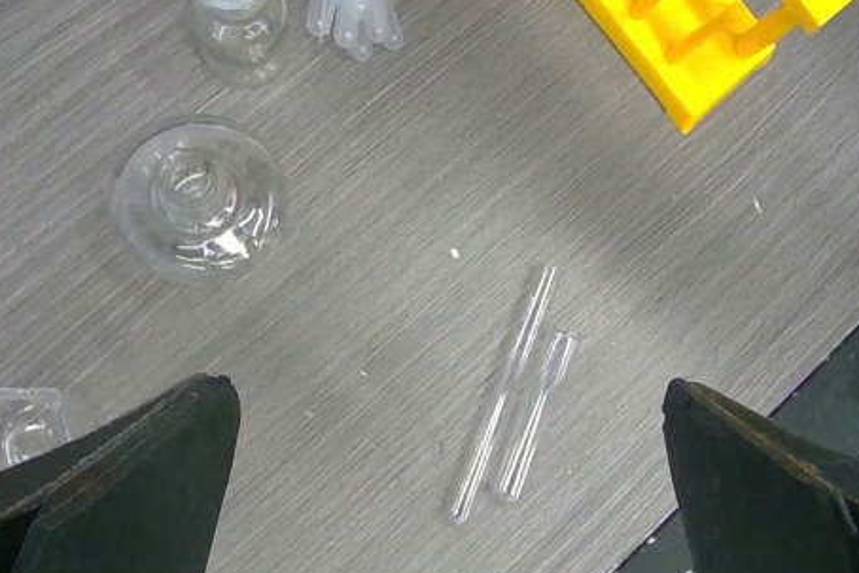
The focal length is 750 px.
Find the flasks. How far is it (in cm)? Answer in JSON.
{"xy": [199, 199], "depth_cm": 31.4}
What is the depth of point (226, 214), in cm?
32.4
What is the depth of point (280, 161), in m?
0.389
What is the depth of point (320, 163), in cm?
39.3
